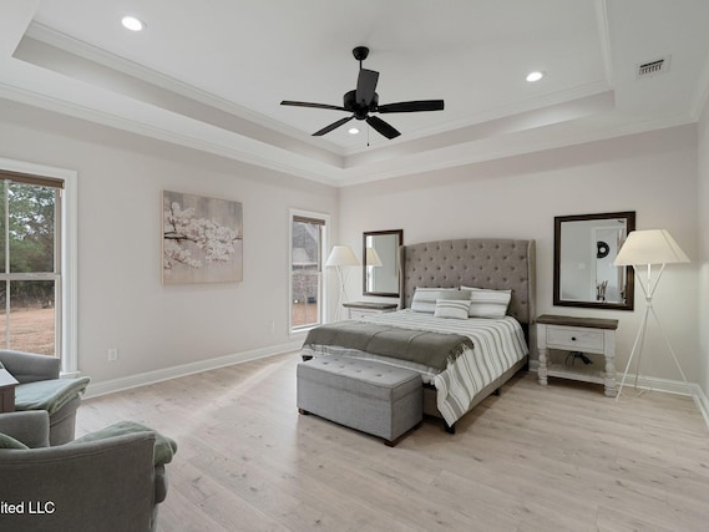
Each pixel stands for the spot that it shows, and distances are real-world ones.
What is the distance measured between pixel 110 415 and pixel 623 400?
4607 millimetres

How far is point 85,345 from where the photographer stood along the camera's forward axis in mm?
3432

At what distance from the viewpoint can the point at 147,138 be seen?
12.7ft

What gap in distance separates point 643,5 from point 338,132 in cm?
319

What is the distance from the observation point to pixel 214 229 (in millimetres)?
4463

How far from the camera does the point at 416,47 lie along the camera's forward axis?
296 cm

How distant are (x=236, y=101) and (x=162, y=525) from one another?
3653 mm

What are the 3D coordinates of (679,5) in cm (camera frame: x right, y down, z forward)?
(183, -147, 214)

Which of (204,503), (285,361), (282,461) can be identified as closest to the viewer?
(204,503)

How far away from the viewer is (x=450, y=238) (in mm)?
5155

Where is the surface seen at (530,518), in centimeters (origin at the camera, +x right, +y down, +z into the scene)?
(88, 128, 190)

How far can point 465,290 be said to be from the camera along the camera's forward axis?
4601 millimetres

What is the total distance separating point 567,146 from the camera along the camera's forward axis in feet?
14.1

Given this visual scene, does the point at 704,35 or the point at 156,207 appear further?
the point at 156,207

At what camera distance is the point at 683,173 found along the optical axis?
3.71 meters

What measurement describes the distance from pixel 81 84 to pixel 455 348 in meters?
3.65

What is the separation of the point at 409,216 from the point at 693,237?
10.2ft

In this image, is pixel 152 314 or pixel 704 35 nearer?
pixel 704 35

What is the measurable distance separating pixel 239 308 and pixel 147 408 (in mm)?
1759

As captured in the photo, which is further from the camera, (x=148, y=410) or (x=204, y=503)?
(x=148, y=410)

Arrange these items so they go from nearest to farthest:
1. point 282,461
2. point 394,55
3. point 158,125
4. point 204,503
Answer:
point 204,503
point 282,461
point 394,55
point 158,125

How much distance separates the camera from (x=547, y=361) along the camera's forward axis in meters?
4.08

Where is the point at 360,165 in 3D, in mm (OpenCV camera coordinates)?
(84, -1470, 5395)
